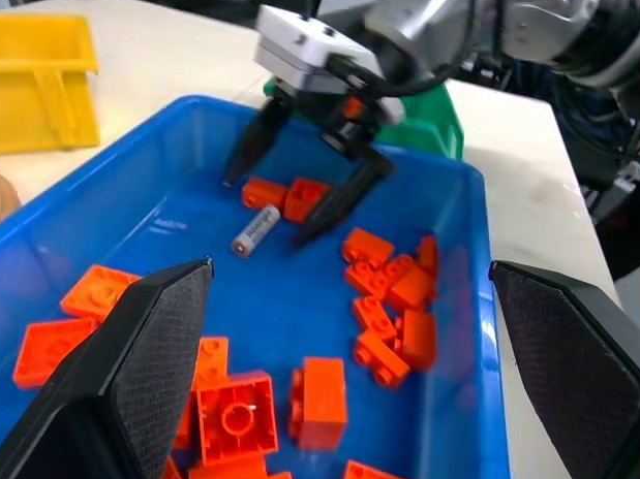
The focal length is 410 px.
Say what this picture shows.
It shows a robot gripper reaching over a blue bin that holds orange-red toy bricks and a battery.
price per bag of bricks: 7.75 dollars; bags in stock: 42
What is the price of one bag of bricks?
One bag of bricks costs 7.75 dollars.
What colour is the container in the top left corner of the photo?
It is yellow.
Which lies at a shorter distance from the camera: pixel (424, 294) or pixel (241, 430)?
pixel (241, 430)
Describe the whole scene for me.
A large blue bin on a pale table holds many orange-red toy bricks and a small battery. Another robot arm's gripper reaches over the far side of the bin, and dark gripper fingers show at the left and right edges of the view. A yellow container and a green container sit on the table beyond the bin.
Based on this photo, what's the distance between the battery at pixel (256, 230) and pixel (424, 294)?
11.5 centimeters
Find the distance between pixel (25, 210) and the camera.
19.2 centimeters
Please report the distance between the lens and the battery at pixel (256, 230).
26.9 centimeters
